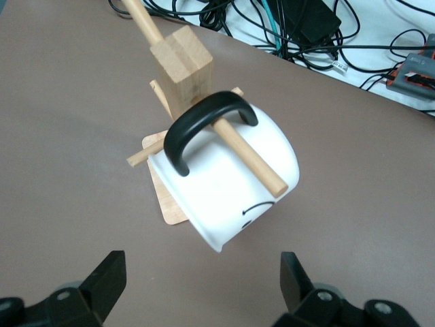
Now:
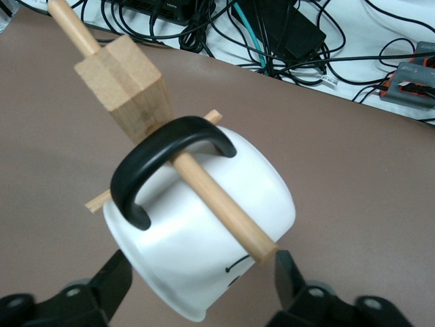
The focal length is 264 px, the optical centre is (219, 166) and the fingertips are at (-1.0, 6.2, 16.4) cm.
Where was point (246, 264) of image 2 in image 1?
[258, 211]
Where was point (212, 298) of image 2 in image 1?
[229, 234]
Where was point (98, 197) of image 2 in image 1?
[137, 154]
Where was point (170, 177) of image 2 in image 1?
[205, 138]
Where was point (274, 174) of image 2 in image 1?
[286, 143]
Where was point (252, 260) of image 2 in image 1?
[263, 207]
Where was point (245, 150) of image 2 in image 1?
[264, 120]
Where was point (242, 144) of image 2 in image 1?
[263, 116]
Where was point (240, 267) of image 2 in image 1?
[253, 213]
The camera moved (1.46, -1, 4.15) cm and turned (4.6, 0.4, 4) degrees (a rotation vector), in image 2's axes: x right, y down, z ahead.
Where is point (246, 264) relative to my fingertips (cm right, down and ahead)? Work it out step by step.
Match in image 1: (258, 211)
Lens distortion: small
Corrected for the turn = (258, 211) rotated by (-4.6, -0.4, -4) degrees = (261, 230)
Disparity in y = 230 - 264 = -34 px
Pixels from centre = 230 - 166 = 64 px
Depth = (focal length · move down - pixels from centre · move ahead) / disparity = (264 · (-1) - 64 · 4.15) / (-34) = (-264 - 265.6) / (-34) = -529.6 / (-34) = 15.6 cm
Right of the camera = (x - centre x) · depth / focal length = (246 - 219) · 15.6 / 264 = 1.6 cm
Down from the camera = (y - centre y) · depth / focal length = (264 - 166) · 15.6 / 264 = 5.8 cm
Offset = (right, down, depth) - fingertips = (1.6, 5.8, 15.6) - (-1.0, 6.2, 16.4) = (2.6, -0.4, -0.8) cm
Is that point where the fingertips would close? maybe
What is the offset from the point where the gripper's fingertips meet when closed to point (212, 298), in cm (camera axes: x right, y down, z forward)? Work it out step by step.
Match in image 1: (229, 234)
Lens distortion: small
Corrected for the turn = (229, 234) rotated by (-4.6, -0.4, -4) degrees = (233, 256)
Disparity in y = 256 - 298 = -42 px
Pixels from centre = 256 - 166 = 90 px
Depth = (focal length · move down - pixels from centre · move ahead) / disparity = (264 · (-1) - 90 · 4.15) / (-42) = (-264 - 373.5) / (-42) = -637.5 / (-42) = 15.2 cm
Right of the camera = (x - centre x) · depth / focal length = (212 - 219) · 15.2 / 264 = -0.4 cm
Down from the camera = (y - centre y) · depth / focal length = (298 - 166) · 15.2 / 264 = 7.6 cm
Offset = (right, down, depth) - fingertips = (-0.4, 7.6, 15.2) - (-1.0, 6.2, 16.4) = (0.6, 1.4, -1.2) cm
Is that point where the fingertips would close? maybe
